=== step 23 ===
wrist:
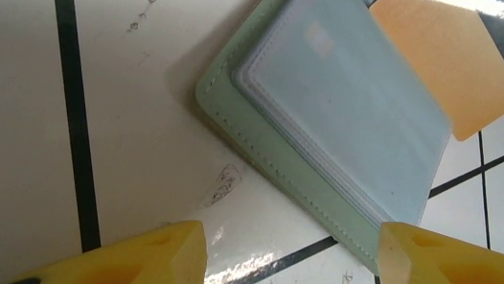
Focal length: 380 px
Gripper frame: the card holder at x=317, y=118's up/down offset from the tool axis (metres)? 0.015 up
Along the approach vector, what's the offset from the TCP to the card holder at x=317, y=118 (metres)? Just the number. 0.034
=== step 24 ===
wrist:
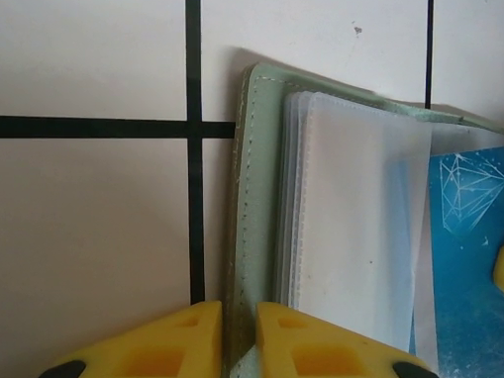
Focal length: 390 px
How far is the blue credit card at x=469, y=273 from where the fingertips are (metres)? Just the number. 0.091
